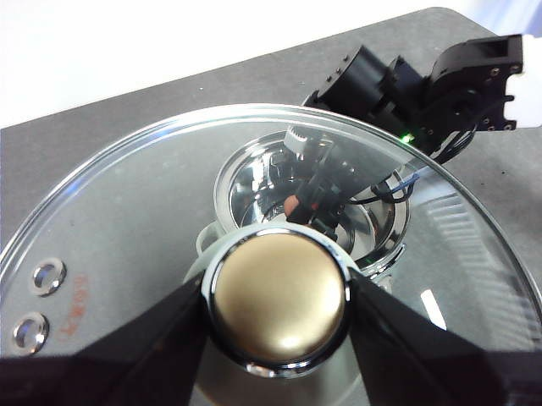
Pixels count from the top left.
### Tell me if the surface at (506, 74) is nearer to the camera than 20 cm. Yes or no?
no

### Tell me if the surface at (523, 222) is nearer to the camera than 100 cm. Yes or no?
yes

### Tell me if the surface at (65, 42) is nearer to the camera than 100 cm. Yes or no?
yes

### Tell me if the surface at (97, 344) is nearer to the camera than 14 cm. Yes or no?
yes

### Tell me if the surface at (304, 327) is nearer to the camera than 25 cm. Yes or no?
yes

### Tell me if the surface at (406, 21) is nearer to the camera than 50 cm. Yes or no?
no

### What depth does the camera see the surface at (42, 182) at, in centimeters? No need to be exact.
Roughly 65 cm from the viewpoint.

